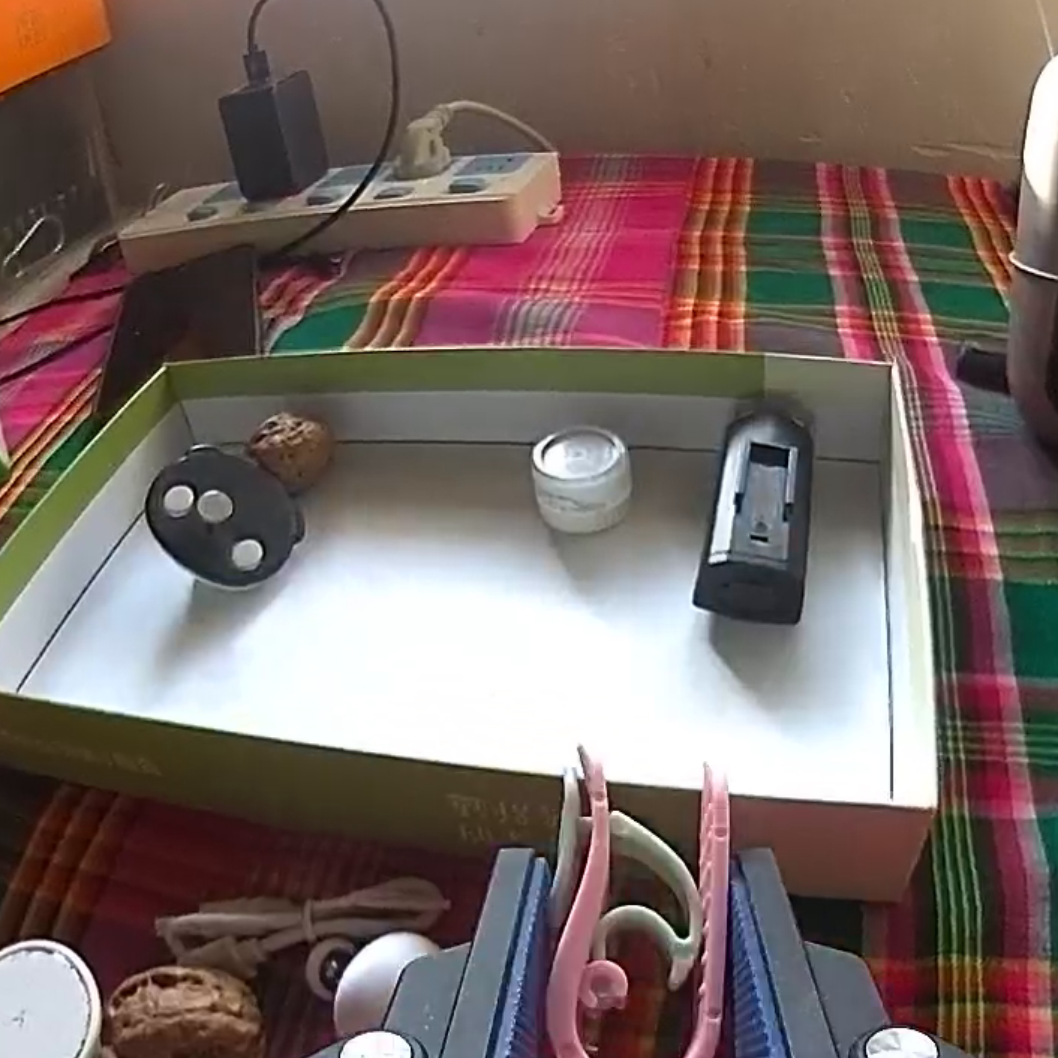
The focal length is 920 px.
Tracing a straight line with your finger from the black rectangular battery block near <760, 519> toward the round white disc, do you move right or left?
[1] left [2] right
[1] left
With a dark bar growing down from the image's top, would the white lid stay uncovered longer than the round white disc?
[1] yes [2] no
[2] no
If a tool sweeps the round white disc rightward in the camera image, does the round white disc get closer to the white lid?
[1] yes [2] no
[1] yes
Listing them right to left as the camera sees them, which should I name first, the black rectangular battery block near <760, 519> or the white lid?
[1] the white lid [2] the black rectangular battery block
[2] the black rectangular battery block
For the brown walnut and the round white disc to be equally far from the camera by moving only the round white disc, should the round white disc go away from the camera or toward the camera?
[1] away from the camera [2] toward the camera
[1] away from the camera
If the image were rotated by two quarter turns, would the brown walnut sit on the right or left?
[1] right [2] left
[1] right
